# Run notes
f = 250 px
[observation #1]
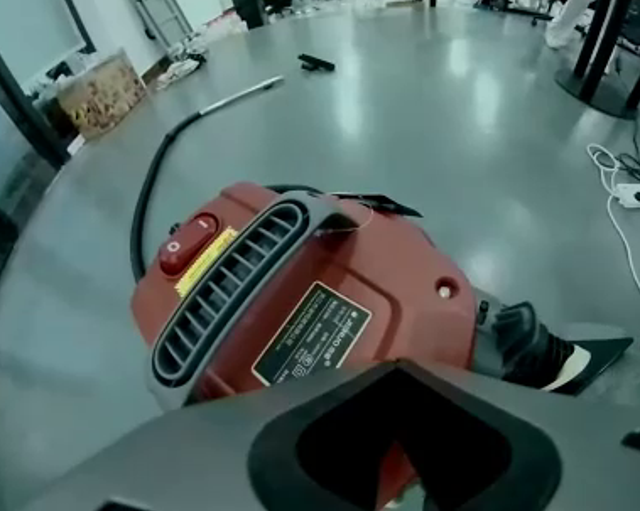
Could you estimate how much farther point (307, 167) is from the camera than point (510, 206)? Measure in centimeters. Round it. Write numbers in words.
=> twenty-eight centimetres
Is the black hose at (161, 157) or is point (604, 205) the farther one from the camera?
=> the black hose at (161, 157)
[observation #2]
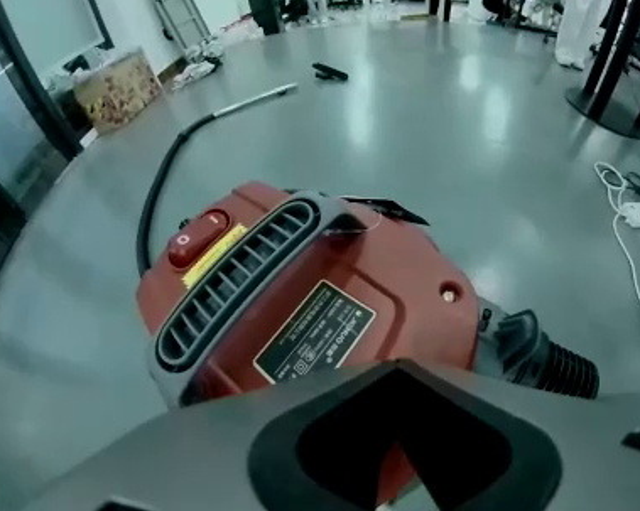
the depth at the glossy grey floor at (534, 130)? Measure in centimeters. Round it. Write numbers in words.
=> eighty-two centimetres
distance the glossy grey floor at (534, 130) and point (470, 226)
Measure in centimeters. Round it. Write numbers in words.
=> seventy-two centimetres
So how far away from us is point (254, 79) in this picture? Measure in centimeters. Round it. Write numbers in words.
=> one hundred sixty-five centimetres
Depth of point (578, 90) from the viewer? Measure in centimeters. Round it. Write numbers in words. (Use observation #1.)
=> eighty centimetres
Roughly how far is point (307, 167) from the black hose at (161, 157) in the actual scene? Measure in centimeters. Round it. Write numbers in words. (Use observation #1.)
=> eighty-three centimetres
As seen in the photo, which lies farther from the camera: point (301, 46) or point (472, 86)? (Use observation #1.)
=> point (301, 46)
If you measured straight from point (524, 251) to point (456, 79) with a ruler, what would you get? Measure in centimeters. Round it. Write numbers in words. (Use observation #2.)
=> one hundred twenty centimetres
